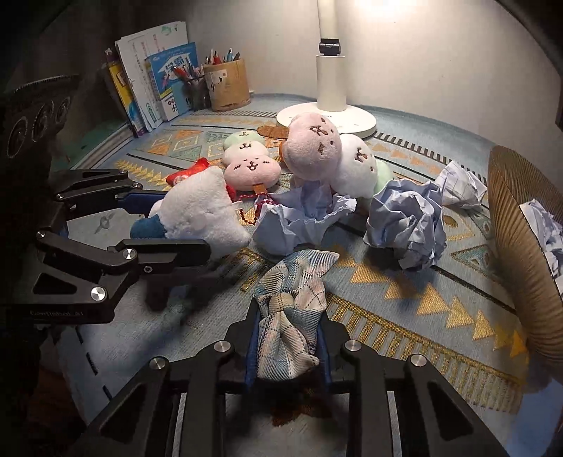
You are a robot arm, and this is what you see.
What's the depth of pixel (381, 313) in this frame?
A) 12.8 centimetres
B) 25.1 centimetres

A) 12.8 centimetres

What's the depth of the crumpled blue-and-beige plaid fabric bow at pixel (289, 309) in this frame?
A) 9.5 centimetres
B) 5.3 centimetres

A) 9.5 centimetres

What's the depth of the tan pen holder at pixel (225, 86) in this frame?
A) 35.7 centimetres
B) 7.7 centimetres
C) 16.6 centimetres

A) 35.7 centimetres

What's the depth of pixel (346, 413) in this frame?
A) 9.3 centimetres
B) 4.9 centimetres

A) 9.3 centimetres

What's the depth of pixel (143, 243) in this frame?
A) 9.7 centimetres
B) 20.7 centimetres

A) 9.7 centimetres

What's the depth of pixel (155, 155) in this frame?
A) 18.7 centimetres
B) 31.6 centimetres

B) 31.6 centimetres

